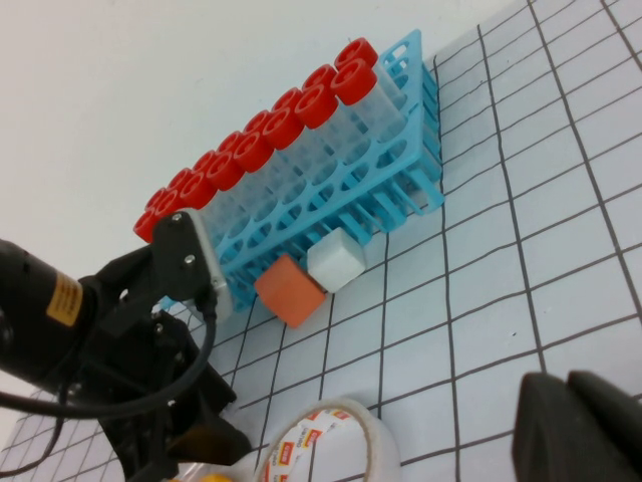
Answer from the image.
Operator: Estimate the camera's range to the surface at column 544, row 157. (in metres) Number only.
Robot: 0.387
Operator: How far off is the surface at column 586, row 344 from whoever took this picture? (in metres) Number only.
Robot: 0.283
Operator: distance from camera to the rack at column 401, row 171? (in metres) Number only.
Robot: 0.412
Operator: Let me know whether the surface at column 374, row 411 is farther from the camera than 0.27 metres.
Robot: Yep.
